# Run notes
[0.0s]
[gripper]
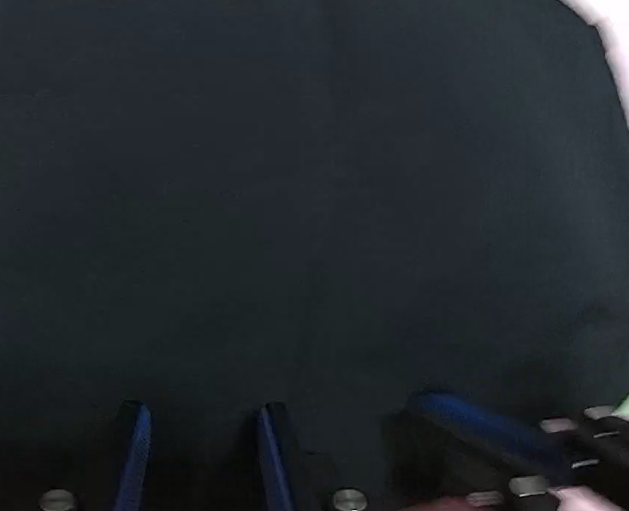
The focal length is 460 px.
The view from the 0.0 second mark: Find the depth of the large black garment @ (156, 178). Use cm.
12.6 cm.

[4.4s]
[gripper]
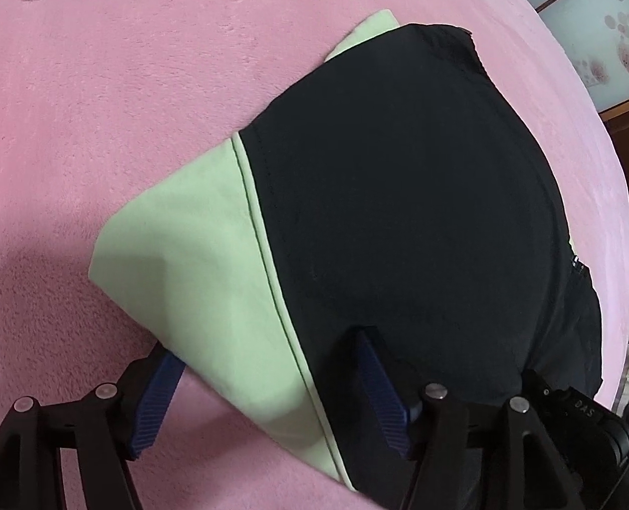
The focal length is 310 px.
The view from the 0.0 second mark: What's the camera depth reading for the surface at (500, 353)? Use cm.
16.8 cm.

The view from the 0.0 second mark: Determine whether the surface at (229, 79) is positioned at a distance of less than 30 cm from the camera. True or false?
True.

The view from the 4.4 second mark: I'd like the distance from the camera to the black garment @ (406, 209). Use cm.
14.4 cm.

